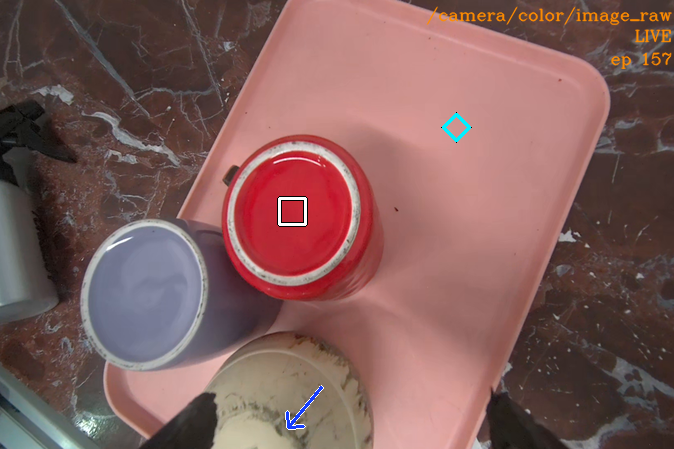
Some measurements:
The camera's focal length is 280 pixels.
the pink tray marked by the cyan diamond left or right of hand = right
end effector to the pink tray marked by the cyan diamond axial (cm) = 17.7
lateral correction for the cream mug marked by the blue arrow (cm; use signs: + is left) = 2.5
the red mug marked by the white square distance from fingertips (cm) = 8.9
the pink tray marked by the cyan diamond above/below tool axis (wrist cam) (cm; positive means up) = 6.8
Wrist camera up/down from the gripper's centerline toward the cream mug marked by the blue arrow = down
